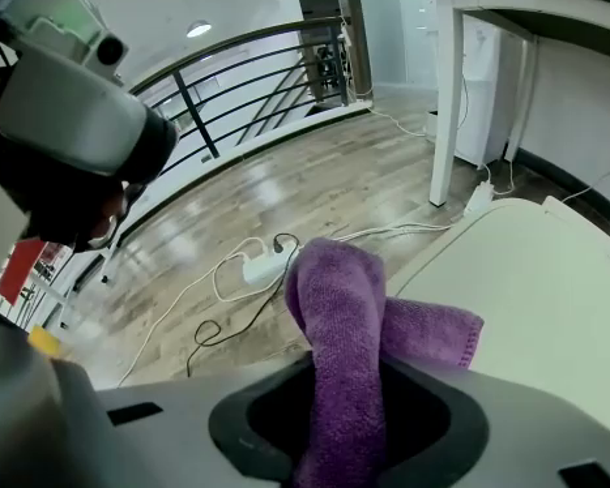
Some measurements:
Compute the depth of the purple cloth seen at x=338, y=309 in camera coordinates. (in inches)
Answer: ~3.7 inches.
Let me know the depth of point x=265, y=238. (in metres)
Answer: ~0.883 metres.
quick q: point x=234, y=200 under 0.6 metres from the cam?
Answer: Nope.
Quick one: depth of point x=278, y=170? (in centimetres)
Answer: ~136.0 centimetres.
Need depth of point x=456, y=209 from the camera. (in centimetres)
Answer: ~63.3 centimetres.
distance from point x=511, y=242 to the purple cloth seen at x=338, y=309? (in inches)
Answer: ~5.9 inches.
